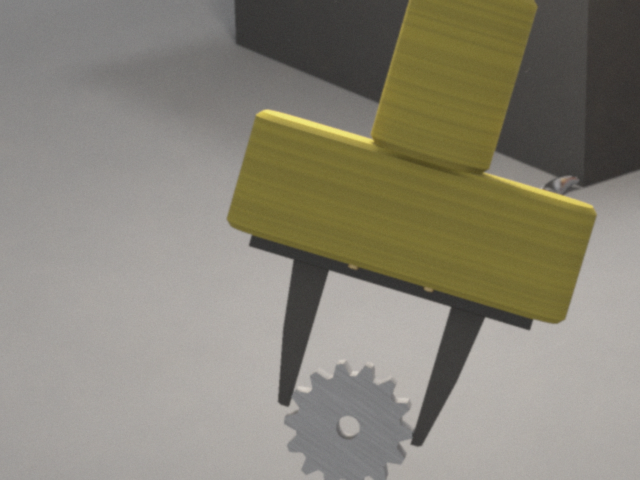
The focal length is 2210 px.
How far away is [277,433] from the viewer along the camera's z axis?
45.15 inches

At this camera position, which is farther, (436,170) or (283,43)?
(283,43)

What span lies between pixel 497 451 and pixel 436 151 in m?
0.237

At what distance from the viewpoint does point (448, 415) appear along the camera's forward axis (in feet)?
3.809

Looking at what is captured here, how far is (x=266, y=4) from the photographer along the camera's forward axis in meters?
1.699

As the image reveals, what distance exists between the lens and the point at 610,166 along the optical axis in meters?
1.460

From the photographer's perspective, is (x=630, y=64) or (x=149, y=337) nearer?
(x=149, y=337)

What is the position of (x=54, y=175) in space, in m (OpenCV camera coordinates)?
(-0.179, -0.044, 1.495)

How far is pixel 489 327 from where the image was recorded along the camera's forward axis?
1.259 m

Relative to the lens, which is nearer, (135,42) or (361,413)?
(361,413)

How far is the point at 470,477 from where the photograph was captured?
3.607 feet

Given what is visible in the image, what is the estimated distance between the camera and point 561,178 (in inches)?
56.65

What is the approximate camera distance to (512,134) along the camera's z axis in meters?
1.497

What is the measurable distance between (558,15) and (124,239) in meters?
0.314

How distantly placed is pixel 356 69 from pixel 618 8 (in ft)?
0.865

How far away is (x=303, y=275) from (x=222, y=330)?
29.6 cm

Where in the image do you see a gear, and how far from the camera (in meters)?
[356, 403], 0.973 meters

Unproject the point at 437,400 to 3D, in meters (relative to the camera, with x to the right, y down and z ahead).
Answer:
(0.052, 0.071, 0.973)
